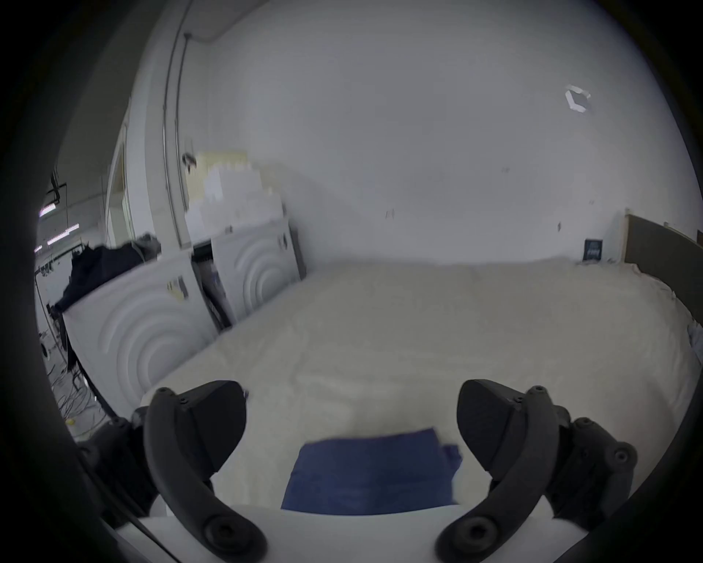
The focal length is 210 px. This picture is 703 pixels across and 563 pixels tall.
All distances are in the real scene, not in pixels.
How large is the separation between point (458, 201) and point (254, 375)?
1.131 metres

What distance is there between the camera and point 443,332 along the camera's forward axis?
1.675 ft

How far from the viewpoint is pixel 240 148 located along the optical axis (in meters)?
1.257

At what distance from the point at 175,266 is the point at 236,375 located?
46.8 centimetres

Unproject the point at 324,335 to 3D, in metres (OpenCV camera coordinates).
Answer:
(-0.080, 0.154, 0.588)

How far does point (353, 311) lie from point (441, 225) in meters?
0.692

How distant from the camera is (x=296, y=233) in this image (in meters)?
1.376

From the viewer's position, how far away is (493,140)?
2.362 ft

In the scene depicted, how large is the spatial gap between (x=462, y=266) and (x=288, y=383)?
916mm

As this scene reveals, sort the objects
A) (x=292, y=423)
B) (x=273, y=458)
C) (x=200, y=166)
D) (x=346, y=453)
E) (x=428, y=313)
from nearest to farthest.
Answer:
(x=346, y=453)
(x=273, y=458)
(x=292, y=423)
(x=428, y=313)
(x=200, y=166)

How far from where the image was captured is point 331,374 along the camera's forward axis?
0.440 m

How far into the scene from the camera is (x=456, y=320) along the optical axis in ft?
1.791

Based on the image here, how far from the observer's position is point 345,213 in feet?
3.910

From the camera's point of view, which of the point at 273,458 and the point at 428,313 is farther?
the point at 428,313

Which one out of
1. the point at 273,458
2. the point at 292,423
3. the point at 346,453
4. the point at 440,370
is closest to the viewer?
the point at 346,453

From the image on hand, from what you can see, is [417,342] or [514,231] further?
[514,231]

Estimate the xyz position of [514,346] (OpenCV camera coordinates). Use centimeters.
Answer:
(39.2, 15.7, 38.7)

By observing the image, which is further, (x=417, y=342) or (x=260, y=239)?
(x=260, y=239)

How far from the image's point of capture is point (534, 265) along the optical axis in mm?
793

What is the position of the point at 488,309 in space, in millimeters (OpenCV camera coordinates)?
(425, 86, 555)

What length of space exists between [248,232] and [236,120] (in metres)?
1.169

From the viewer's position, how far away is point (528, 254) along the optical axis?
85.7 centimetres

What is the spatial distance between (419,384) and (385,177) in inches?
39.61
